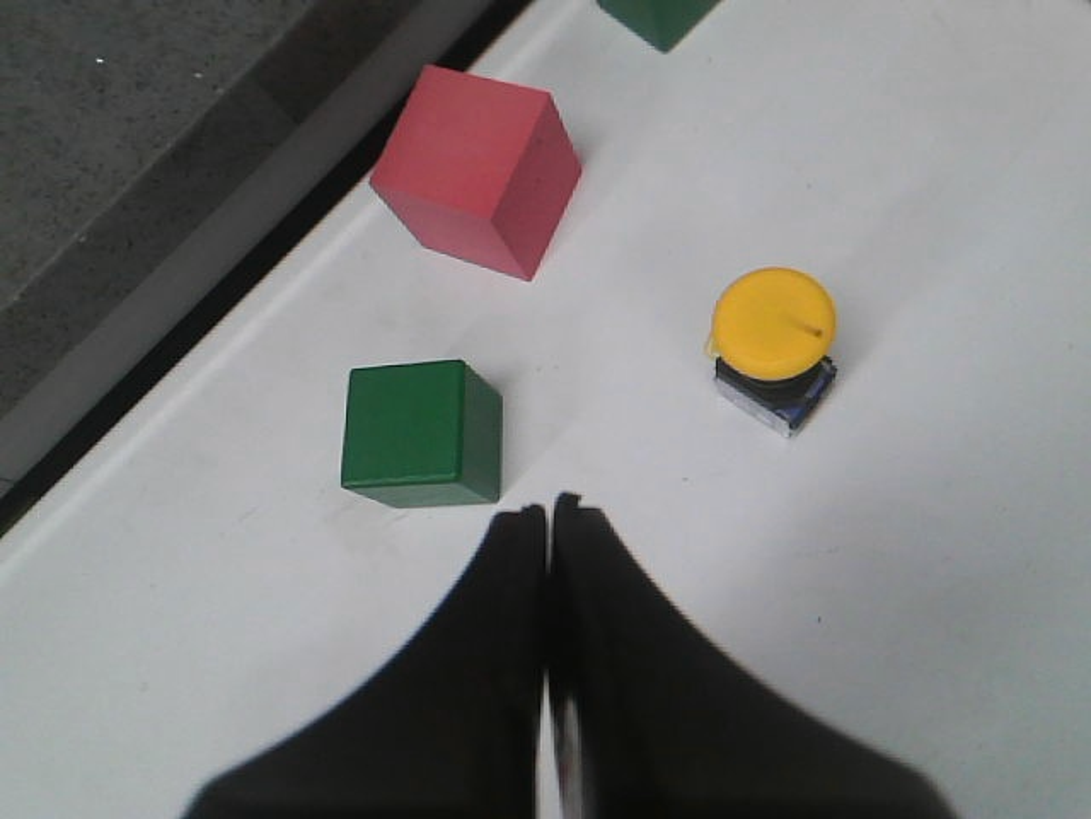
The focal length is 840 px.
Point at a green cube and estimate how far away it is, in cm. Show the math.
Pixel: (421, 422)
Opposite edges: (345, 433), (500, 433)
Span in the image = 500 - 345 = 155 px
True span ~ 6.3 cm
Distance from the camera = focal length * true span / span in the image = 840 * 6.3 / 155 = 34.1 cm
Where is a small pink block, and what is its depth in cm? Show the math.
Pixel: (479, 166)
Opposite edges: (394, 128), (564, 204)
Span in the image = sqrt((564 - 394)**2 + (204 - 128)**2) = 186 px
True span ~ 8.0 cm
Distance from the camera = focal length * true span / span in the image = 840 * 8.0 / 186 = 36.1 cm
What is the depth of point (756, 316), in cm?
26.8
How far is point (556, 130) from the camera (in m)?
0.35
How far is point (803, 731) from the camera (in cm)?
6.2
